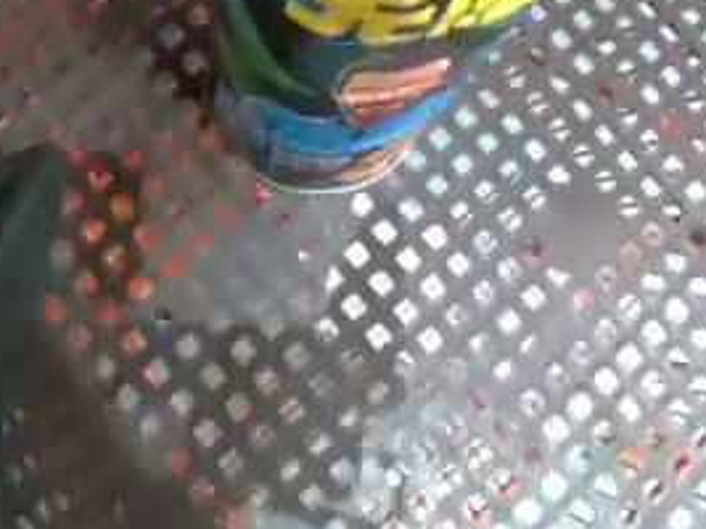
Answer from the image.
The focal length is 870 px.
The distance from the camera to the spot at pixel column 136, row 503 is 23.5 centimeters.
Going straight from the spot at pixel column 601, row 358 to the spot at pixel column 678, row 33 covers 11.5 centimeters.
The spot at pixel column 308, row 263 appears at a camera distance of 26.2 centimeters.
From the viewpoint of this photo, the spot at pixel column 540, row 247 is 27.7 centimeters away.
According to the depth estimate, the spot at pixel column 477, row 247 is 27.3 centimeters from the camera.
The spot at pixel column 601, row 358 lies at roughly 27.5 centimeters from the camera.
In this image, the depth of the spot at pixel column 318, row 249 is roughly 26.3 centimeters.
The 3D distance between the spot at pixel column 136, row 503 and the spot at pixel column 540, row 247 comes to 14.2 centimeters.
